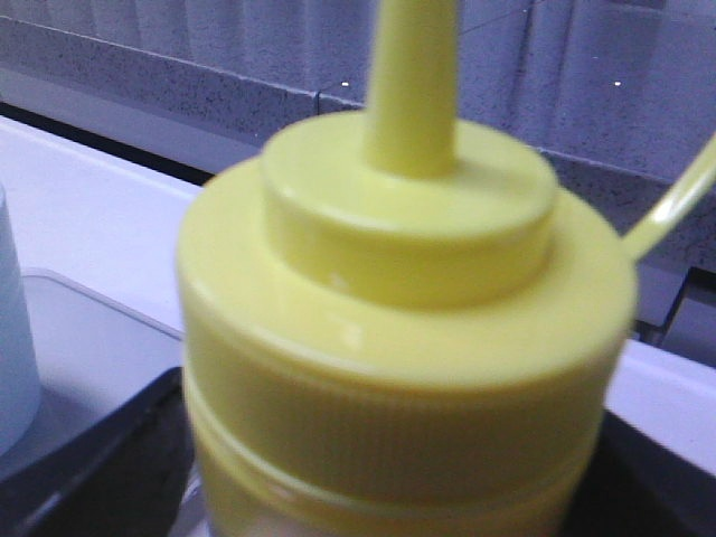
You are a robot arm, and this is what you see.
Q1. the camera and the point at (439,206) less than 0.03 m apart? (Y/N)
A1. N.

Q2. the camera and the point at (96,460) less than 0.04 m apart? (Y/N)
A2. N.

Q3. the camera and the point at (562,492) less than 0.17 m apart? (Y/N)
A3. Y.

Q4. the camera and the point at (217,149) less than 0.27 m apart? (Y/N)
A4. N.

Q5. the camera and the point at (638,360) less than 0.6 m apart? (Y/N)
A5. Y.

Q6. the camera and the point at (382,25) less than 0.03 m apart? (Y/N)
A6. N.

